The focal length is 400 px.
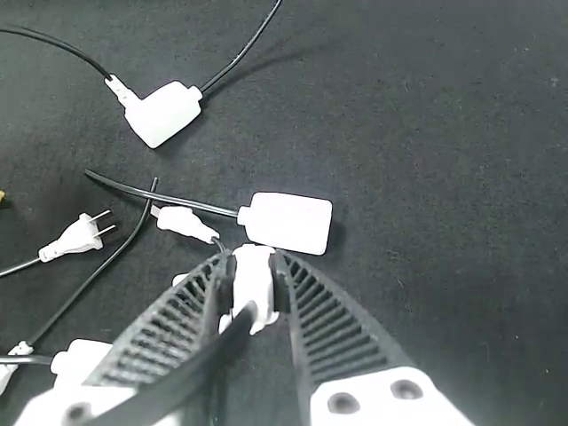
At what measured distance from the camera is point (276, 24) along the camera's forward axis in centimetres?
33.8

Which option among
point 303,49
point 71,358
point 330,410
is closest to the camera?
point 330,410

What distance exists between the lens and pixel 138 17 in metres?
0.366

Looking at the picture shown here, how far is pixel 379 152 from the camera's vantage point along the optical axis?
0.268 m

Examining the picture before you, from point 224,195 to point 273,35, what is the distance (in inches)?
5.93

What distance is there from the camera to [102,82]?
333 millimetres

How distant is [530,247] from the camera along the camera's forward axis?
227mm

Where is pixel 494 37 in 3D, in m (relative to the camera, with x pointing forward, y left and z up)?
(0.301, -0.160, 0.126)

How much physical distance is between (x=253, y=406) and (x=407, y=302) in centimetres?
9.9

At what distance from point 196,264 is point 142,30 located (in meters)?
0.229

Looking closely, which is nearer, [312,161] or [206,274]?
[206,274]

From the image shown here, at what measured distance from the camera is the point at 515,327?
0.688 ft

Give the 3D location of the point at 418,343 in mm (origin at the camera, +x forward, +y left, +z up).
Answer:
(212, -73, -71)

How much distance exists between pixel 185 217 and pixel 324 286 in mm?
153

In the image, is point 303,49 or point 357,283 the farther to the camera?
point 303,49

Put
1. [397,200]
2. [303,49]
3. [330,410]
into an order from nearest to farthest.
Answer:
1. [330,410]
2. [397,200]
3. [303,49]

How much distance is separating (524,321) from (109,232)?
25.0cm

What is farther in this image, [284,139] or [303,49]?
[303,49]

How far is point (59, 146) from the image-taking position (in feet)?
1.009

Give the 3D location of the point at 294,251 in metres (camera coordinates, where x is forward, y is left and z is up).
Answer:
(0.243, -0.009, -0.027)

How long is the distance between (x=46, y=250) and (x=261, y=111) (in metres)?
0.173

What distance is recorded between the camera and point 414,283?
8.91 inches

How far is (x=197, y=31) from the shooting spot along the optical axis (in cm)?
34.6
